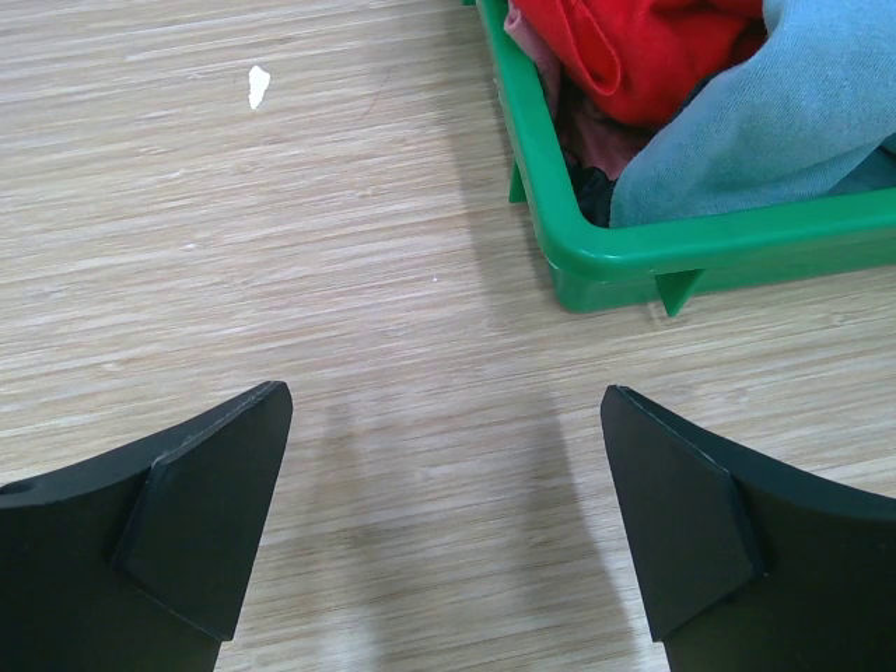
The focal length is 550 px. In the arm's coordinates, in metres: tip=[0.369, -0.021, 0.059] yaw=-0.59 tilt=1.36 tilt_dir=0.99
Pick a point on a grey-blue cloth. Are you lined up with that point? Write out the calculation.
Grey-blue cloth: at (776, 132)
Going straight down, the gripper lands at: (447, 449)
Error right in the picture ≈ 0.088 m
Error up in the picture ≈ 0.056 m
Picture right, in the arm's axes = (cos(yaw), sin(yaw)) = (cos(-0.59), sin(-0.59)) = (0.831, -0.556)
Picture up, in the arm's axes = (-sin(yaw), cos(yaw)) = (0.556, 0.831)
Move = error right × picture right + error up × picture up = 0.088 × (0.831, -0.556) + 0.056 × (0.556, 0.831) = (0.104, -0.002) m
Goal = tip + move = (0.369, -0.021) + (0.104, -0.002) = (0.473, -0.023) m
Length of the move = √(0.104² + (-0.002)²) = 0.104 m
Lined up (within 0.02 m)? 0.104 ≥ 0.02, so no
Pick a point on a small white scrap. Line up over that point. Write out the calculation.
Small white scrap: at (259, 77)
Going straight down, the gripper lands at: (447, 449)
Error right in the picture ≈ -0.096 m
Error up in the picture ≈ 0.188 m
Picture right, in the arm's axes = (cos(yaw), sin(yaw)) = (cos(-0.59), sin(-0.59)) = (0.831, -0.556)
Picture up, in the arm's axes = (-sin(yaw), cos(yaw)) = (0.556, 0.831)
Move = error right × picture right + error up × picture up = -0.096 × (0.831, -0.556) + 0.188 × (0.556, 0.831) = (0.025, 0.210) m
Goal = tip + move = (0.369, -0.021) + (0.025, 0.210) = (0.394, 0.189) m
Length of the move = √(0.025² + 0.210²) = 0.211 m
Lined up before the move (within 0.02 m)? 0.211 ≥ 0.02, so no
